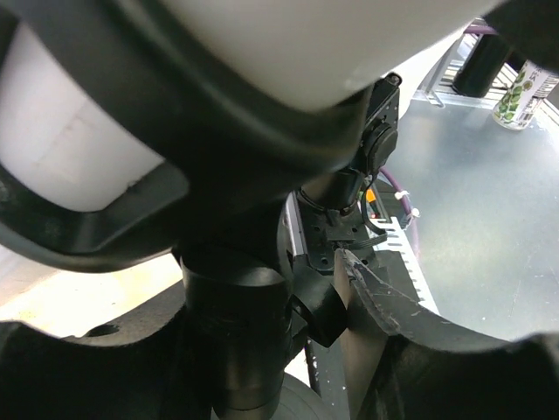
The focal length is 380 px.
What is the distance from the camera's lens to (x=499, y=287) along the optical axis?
0.38 meters

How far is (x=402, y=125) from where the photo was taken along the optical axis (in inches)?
22.65

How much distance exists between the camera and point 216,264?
8.0 centimetres

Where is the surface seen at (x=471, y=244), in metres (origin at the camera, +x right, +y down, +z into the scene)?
(0.215, 0.039, 0.420)

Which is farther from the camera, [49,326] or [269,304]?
[49,326]

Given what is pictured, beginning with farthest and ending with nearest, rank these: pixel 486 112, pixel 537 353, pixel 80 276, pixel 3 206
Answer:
pixel 486 112, pixel 80 276, pixel 3 206, pixel 537 353

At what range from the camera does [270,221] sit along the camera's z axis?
0.255ft

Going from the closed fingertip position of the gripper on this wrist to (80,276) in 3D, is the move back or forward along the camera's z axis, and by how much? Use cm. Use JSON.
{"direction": "forward", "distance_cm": 15.6}

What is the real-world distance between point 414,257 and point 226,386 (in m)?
0.33

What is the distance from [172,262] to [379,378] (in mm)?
278

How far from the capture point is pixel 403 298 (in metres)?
0.10

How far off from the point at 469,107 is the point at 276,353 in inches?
27.64

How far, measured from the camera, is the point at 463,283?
14.85 inches

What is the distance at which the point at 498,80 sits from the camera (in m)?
0.71

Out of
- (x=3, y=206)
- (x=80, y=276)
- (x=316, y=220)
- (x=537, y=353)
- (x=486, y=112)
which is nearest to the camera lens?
(x=537, y=353)

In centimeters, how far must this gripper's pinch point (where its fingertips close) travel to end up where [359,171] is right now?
20.9

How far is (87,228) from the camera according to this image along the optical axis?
0.07 meters

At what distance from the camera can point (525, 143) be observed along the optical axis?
2.017ft

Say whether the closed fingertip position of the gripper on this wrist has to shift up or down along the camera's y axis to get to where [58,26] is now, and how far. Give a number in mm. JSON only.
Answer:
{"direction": "up", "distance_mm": 40}

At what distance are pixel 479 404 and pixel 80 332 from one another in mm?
292

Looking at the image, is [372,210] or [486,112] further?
[486,112]

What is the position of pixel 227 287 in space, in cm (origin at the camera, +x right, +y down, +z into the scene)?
(-1.1, 1.6, 7.8)

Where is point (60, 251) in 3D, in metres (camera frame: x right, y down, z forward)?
(-0.038, 0.007, 0.066)

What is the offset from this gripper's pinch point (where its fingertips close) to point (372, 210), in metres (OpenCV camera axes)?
(0.105, -0.019, 0.279)

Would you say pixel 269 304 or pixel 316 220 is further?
pixel 316 220

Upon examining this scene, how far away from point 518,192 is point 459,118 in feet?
0.58

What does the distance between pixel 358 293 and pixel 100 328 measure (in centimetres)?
6.2
